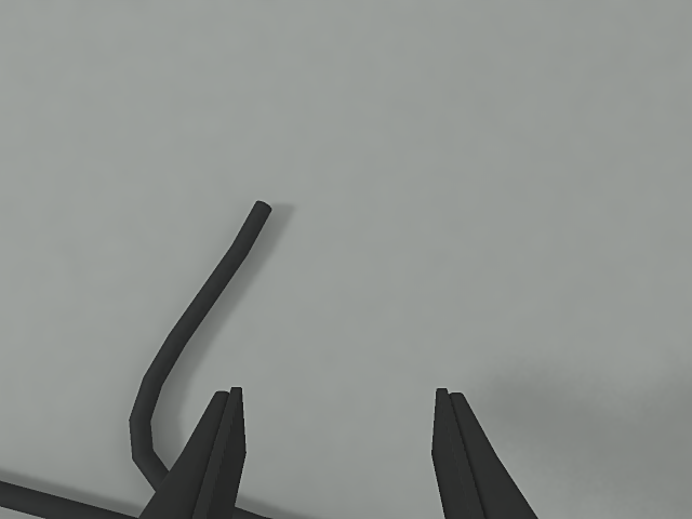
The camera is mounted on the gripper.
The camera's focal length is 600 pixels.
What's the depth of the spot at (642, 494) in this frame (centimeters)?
13.7 centimeters
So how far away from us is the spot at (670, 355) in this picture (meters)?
0.150 meters
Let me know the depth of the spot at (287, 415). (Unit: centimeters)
13.4 centimeters
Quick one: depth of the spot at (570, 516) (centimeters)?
13.3 centimeters
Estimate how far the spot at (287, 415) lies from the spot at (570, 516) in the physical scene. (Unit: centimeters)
6.7 centimeters
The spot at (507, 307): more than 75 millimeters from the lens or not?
yes
